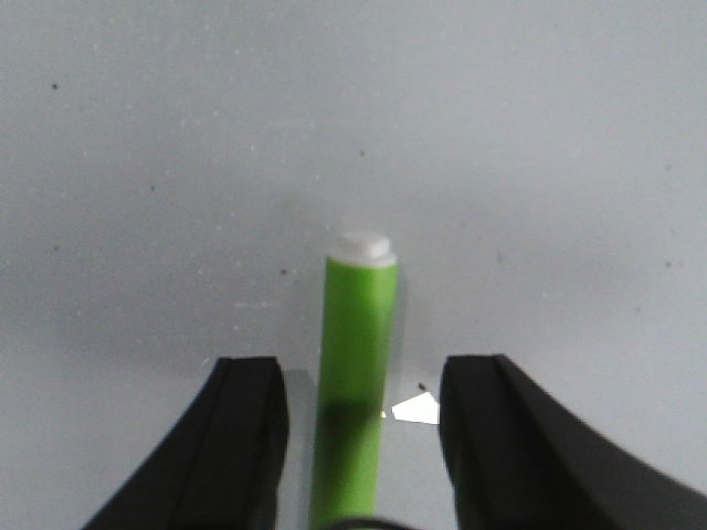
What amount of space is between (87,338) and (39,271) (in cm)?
1.9

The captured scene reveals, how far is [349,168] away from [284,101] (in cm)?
2.1

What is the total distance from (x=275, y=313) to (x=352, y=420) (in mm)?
33

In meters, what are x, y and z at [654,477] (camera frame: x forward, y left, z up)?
(0.077, -0.043, -0.032)

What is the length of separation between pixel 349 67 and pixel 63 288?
85mm

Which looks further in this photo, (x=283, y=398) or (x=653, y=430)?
(x=653, y=430)

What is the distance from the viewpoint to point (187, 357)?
0.13 metres

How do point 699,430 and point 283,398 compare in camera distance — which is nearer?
point 283,398

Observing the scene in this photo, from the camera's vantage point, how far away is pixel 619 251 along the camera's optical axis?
0.429 ft

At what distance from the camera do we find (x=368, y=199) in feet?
0.42

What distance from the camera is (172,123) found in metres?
0.12

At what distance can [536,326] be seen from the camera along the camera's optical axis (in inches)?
5.25

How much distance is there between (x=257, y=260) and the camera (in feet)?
0.42

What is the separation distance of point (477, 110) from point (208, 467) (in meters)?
0.09

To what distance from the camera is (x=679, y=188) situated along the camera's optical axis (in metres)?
0.13

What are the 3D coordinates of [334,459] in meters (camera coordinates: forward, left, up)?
(0.136, 0.004, -0.052)

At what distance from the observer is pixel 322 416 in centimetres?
13.7

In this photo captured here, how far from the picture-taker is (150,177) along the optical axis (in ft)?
0.41

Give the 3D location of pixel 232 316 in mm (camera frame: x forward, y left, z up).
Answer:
(132, 28, -16)

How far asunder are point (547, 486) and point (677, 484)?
18mm
